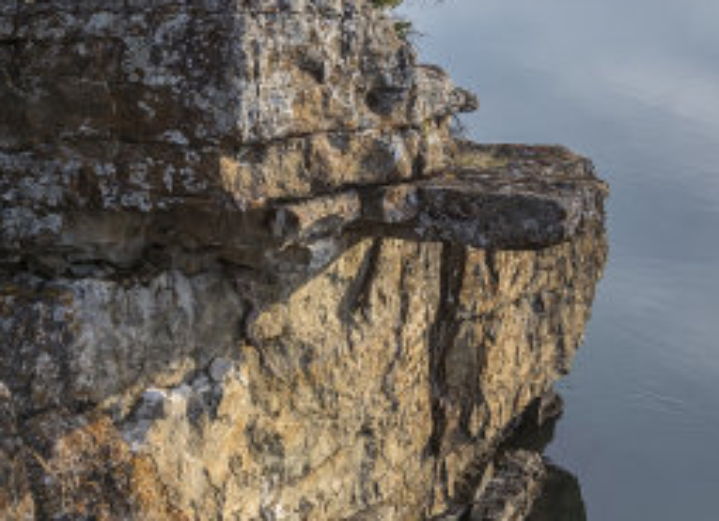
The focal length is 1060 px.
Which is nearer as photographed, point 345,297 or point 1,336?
point 1,336

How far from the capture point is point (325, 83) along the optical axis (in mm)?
8735

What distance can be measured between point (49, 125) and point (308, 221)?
2.17 metres

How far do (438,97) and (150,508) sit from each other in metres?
4.78

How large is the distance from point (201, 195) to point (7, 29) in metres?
1.95

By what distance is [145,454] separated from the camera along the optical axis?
7974 millimetres

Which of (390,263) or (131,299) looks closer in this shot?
(131,299)

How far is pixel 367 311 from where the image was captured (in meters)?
10.8

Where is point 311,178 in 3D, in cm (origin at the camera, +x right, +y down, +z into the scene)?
(-40, -68, 875)

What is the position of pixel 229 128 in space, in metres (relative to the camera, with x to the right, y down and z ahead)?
(-0.98, -1.00, 7.94)

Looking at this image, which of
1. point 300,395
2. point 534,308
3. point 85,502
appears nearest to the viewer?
point 85,502

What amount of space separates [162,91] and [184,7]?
0.65 metres

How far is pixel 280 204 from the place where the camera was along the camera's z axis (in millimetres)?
8522

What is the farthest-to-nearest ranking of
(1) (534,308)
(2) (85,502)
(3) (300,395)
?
(1) (534,308) → (3) (300,395) → (2) (85,502)

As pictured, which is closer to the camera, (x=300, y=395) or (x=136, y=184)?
(x=136, y=184)

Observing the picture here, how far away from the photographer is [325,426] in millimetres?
10366

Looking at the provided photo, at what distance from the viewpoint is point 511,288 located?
13488 millimetres

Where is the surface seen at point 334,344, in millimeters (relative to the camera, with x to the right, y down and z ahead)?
(-256, 815, 10369)

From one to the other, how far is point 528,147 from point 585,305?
4.17 metres

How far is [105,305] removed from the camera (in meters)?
8.13

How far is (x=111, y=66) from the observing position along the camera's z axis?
791 cm

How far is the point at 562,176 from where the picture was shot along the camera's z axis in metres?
10.6

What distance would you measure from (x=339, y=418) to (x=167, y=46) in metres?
4.37
